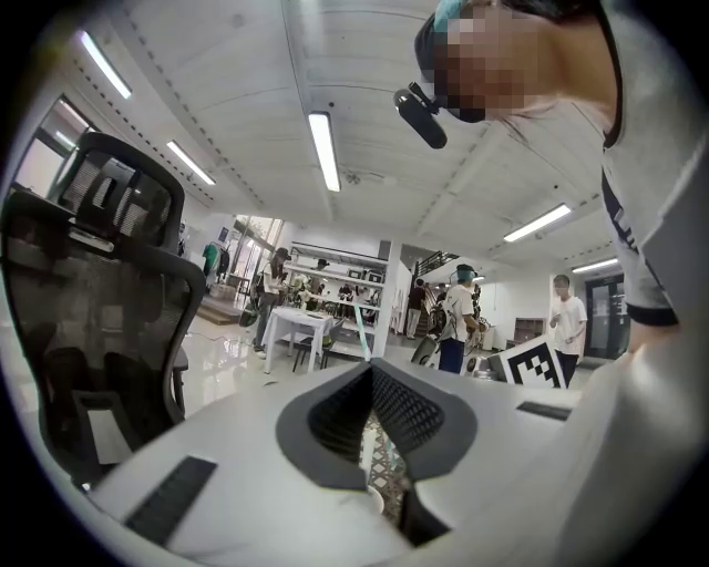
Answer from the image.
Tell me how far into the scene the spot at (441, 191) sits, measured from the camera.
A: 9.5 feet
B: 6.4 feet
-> B
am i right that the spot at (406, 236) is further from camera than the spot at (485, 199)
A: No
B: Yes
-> B
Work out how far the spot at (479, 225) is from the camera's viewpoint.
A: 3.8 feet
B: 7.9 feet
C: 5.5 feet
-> B
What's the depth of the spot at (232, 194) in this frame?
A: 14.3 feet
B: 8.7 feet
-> B
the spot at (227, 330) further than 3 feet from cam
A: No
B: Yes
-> B
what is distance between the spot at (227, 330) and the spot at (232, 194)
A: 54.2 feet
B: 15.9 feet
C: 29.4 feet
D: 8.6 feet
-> D
